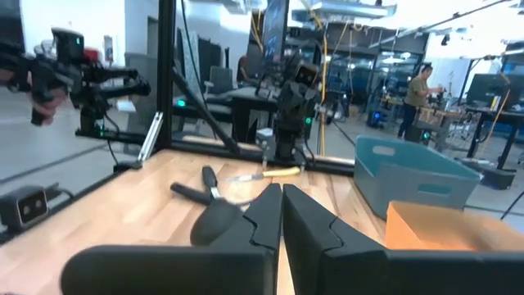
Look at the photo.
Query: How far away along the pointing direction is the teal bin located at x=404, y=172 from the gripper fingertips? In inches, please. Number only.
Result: 13.3
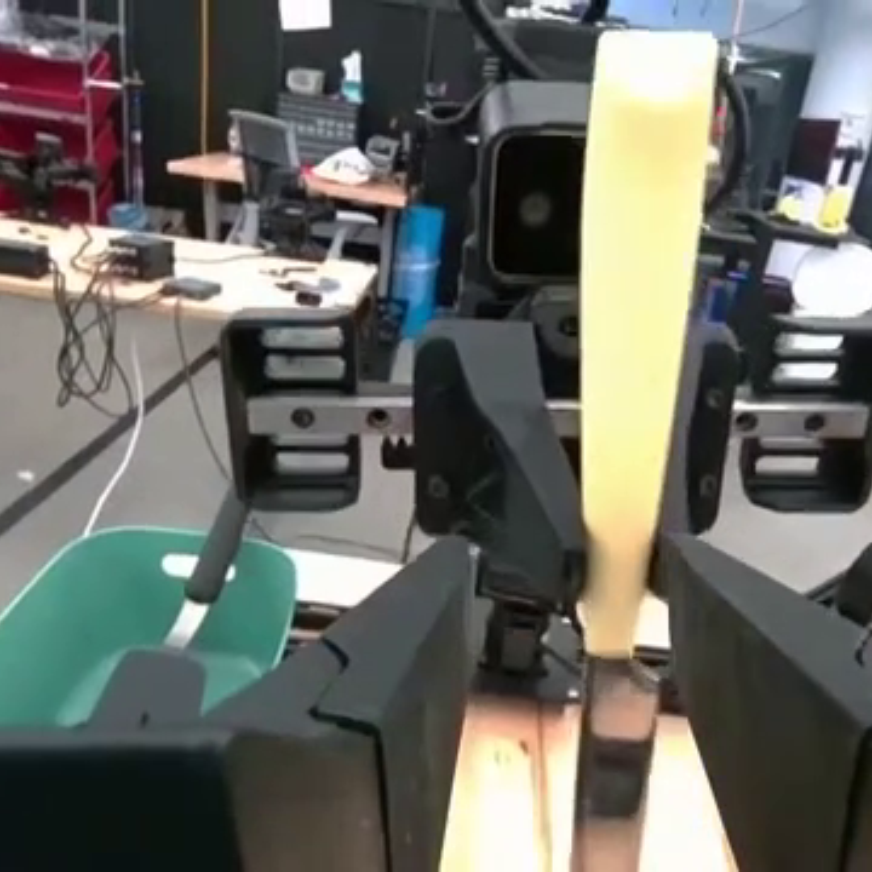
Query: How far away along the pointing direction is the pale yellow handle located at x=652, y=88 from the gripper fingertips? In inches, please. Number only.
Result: 1.2
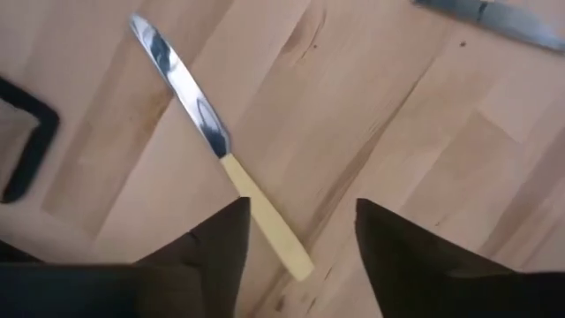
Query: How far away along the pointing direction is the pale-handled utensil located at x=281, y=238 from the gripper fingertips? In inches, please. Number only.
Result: 3.3
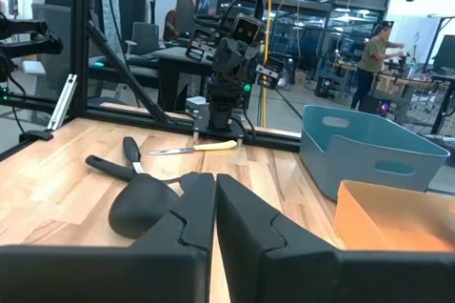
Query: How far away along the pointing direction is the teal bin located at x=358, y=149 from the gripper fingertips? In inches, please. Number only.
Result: 13.5
